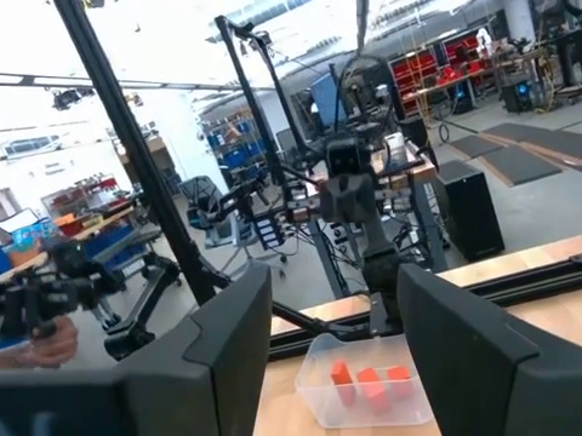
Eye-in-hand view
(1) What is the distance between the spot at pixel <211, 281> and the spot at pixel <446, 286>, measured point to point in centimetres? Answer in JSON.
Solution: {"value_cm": 73.9}
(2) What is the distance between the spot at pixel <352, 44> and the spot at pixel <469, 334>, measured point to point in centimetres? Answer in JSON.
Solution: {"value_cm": 578.2}
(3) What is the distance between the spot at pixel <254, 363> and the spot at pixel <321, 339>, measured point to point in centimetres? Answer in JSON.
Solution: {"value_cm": 62.7}
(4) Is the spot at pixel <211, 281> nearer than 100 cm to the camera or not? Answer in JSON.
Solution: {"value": true}
